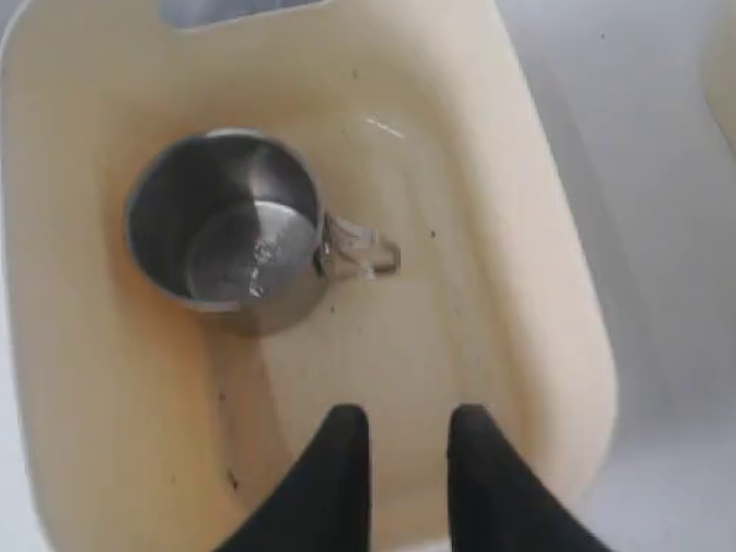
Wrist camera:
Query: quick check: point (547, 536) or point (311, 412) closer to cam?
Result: It looks like point (547, 536) is nearer.
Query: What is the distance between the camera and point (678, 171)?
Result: About 0.390 m.
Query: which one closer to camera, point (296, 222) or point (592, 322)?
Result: Point (592, 322) is nearer the lens.
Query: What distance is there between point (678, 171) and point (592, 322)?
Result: About 0.210 m, straight-line.
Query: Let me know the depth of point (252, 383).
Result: The depth is 0.364 m.
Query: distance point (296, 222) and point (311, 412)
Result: Roughly 0.098 m in a straight line.
